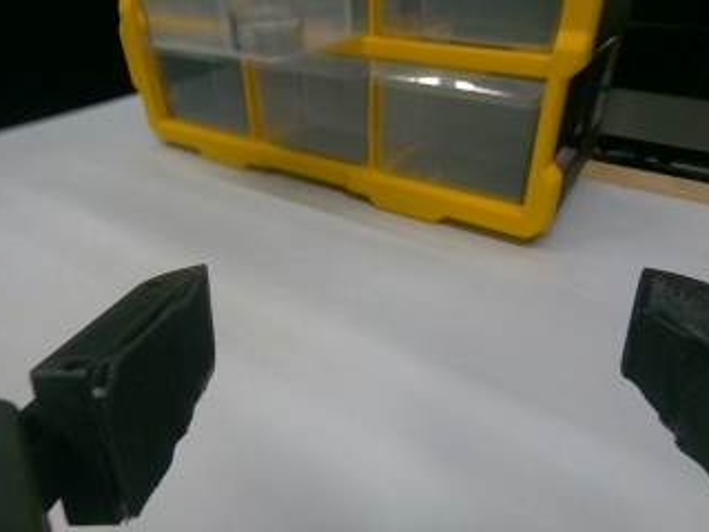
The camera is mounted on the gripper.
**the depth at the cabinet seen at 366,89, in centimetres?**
34.0

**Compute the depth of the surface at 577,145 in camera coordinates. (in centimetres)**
34.1

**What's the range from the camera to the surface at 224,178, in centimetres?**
42.9

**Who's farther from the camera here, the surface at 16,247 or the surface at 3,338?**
surface at 16,247

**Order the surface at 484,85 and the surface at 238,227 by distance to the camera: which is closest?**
surface at 484,85

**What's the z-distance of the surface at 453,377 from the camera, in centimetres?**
23.4

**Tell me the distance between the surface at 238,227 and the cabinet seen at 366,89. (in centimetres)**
13.6

